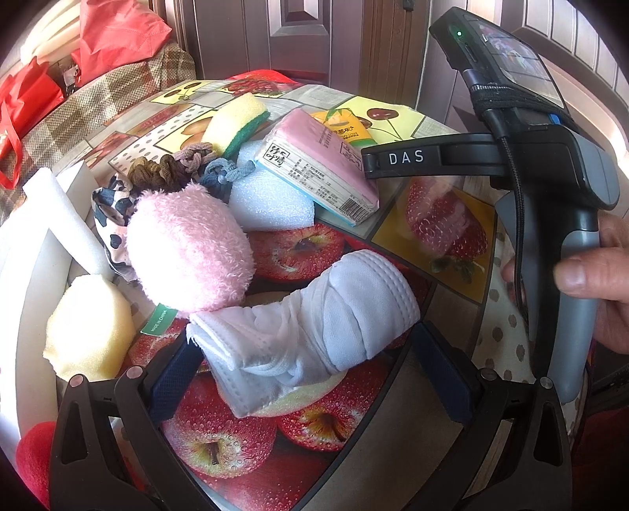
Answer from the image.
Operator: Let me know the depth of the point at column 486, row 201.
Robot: 16.7 cm
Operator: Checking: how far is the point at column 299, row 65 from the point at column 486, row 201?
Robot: 63.5 cm
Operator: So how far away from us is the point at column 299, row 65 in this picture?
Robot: 52.3 cm
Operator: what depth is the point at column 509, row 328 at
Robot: 10.3 cm
